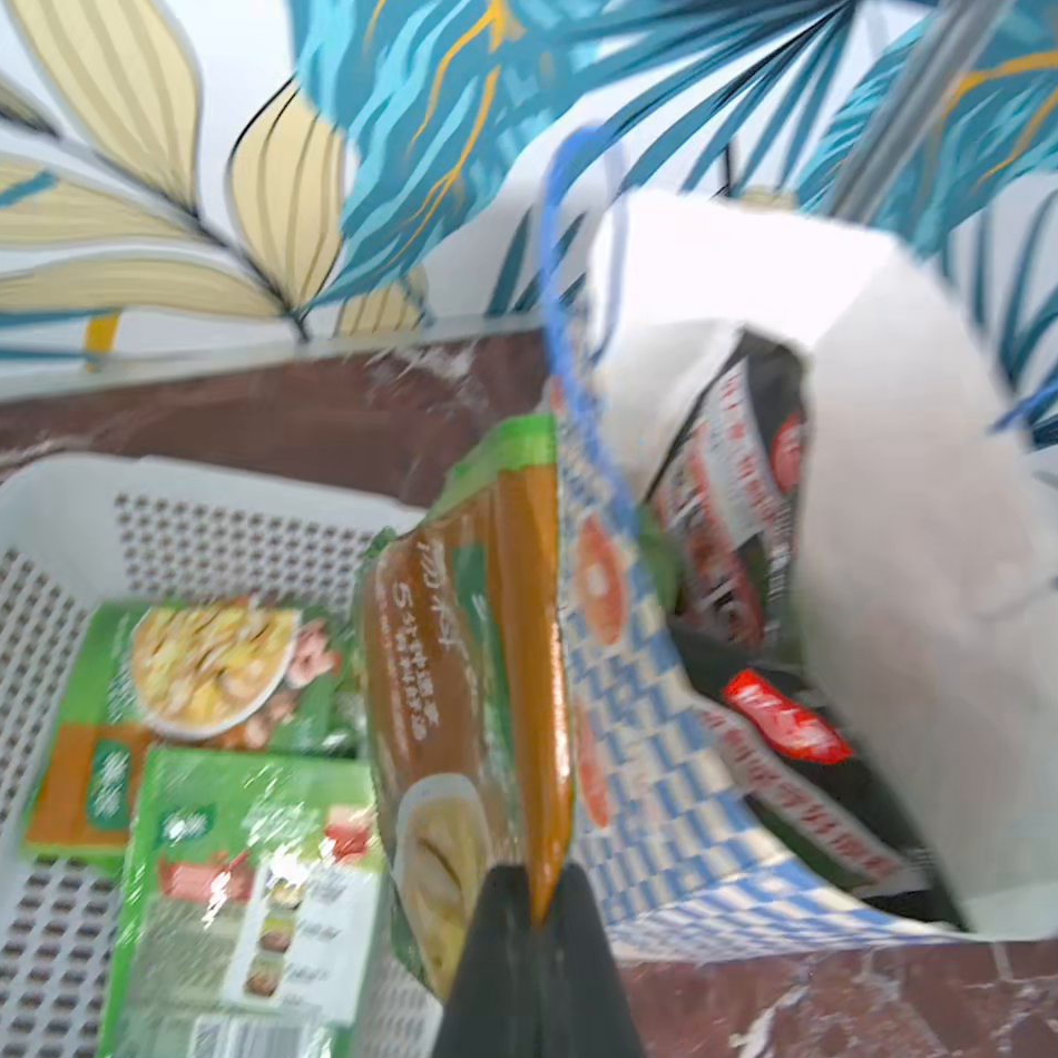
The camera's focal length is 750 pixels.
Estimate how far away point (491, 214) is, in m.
0.618
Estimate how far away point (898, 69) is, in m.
0.662
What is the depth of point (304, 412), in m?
0.582
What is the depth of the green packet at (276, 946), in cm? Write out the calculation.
Physical size ≈ 12.6 cm
Edges: (120, 922), (367, 961)
Size in the image = √((367 − 120)² + (961 − 922)²) = 250 px
Distance from the camera = focal length × physical size ÷ size in the image = 750 × 12.6 ÷ 250 = 37.8 cm
